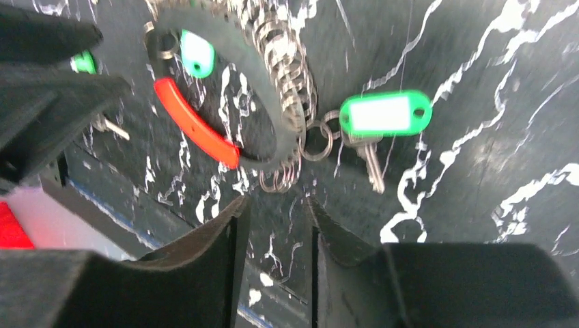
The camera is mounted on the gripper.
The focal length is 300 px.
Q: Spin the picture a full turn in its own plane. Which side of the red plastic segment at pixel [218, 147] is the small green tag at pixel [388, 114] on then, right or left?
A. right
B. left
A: A
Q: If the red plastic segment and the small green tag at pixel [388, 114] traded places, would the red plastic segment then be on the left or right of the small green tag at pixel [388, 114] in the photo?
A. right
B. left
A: A
